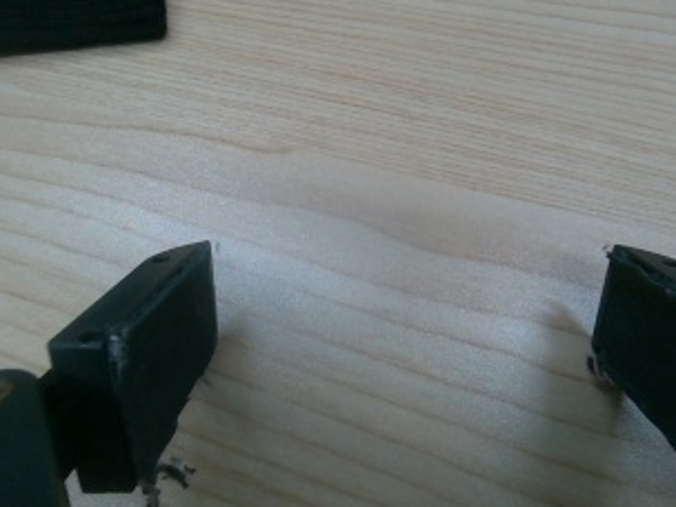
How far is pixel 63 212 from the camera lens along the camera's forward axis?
120 mm

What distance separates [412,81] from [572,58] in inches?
1.93

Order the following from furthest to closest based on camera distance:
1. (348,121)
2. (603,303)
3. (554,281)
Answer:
(348,121) → (554,281) → (603,303)

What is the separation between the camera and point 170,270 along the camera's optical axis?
7.9 cm

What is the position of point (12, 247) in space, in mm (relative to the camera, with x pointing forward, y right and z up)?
(116, -76, 1)

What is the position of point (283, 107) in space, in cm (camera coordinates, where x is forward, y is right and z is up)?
(13.3, -1.5, 4.0)

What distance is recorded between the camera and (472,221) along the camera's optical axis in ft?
0.38

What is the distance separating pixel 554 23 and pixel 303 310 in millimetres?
120

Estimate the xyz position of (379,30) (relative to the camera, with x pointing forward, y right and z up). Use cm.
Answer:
(14.7, 1.3, 6.9)

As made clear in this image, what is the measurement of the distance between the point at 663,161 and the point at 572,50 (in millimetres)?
44

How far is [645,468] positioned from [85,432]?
9.5 cm

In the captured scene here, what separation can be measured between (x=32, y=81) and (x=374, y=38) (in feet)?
0.33

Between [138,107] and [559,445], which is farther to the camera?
[138,107]

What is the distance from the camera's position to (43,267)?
11.3cm

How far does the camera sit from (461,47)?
14.3cm

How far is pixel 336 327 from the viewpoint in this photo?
0.10 m

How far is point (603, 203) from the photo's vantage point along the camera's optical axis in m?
0.12

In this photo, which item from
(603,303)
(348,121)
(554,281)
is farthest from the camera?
(348,121)

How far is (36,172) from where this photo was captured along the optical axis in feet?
0.41

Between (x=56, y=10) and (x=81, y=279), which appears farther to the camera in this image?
(x=56, y=10)

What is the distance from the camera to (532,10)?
0.15 meters

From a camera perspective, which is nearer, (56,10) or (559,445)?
(559,445)

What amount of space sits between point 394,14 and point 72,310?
0.12 meters
